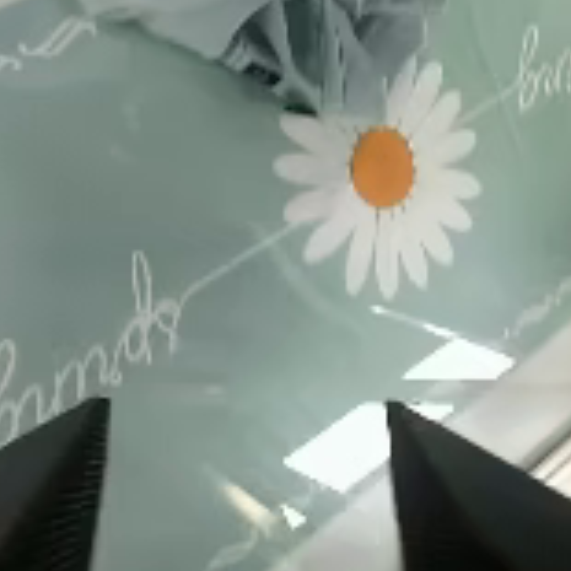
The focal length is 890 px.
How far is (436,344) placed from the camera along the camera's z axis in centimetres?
44.5

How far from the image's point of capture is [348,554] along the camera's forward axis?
42.0 cm

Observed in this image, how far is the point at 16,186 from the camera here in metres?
0.334

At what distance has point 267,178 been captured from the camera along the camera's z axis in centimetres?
39.1

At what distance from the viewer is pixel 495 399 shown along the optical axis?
0.467 meters

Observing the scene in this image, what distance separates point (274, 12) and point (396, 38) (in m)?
0.067

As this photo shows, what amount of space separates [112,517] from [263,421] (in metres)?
0.078

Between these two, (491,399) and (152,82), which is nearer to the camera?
(152,82)

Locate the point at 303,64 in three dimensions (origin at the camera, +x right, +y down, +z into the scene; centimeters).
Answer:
(0.8, -9.9, 39.8)

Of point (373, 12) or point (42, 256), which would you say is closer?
point (42, 256)

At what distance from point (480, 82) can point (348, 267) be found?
12.4 centimetres

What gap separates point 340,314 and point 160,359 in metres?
0.093

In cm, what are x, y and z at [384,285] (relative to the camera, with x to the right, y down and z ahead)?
(4.8, 0.0, 42.7)

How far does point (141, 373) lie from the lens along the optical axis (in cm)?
36.3

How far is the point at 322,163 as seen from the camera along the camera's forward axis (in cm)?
40.6

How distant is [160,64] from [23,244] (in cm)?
9.3

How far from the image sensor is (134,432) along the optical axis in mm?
362

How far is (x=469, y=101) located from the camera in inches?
17.74

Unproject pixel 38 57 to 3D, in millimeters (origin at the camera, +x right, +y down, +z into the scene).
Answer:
(-94, -87, 336)

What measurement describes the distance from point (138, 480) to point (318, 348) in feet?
0.336

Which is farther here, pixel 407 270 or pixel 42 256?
pixel 407 270
